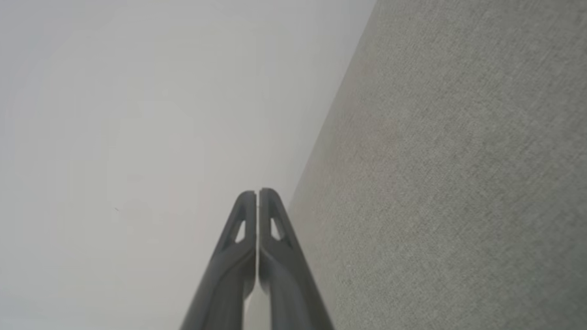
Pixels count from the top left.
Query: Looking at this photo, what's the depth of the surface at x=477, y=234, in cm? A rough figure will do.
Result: approx. 17 cm
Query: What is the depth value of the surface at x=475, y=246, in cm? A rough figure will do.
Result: approx. 17 cm
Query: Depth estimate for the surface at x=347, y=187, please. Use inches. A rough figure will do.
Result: approx. 12 in
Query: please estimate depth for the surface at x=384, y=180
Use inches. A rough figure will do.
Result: approx. 10 in
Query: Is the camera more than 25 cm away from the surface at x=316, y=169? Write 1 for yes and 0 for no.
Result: 1
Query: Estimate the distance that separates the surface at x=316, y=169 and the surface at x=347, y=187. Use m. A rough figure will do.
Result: approx. 0.09 m
